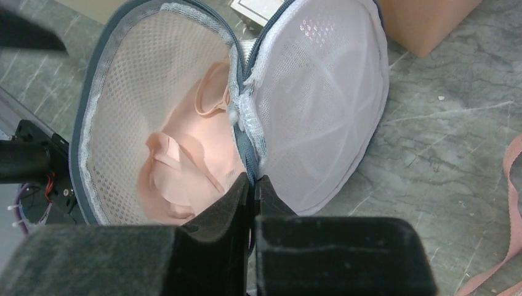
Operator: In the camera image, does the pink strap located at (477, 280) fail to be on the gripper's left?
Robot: yes
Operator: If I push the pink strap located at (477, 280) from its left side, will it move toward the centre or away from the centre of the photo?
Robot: away from the centre
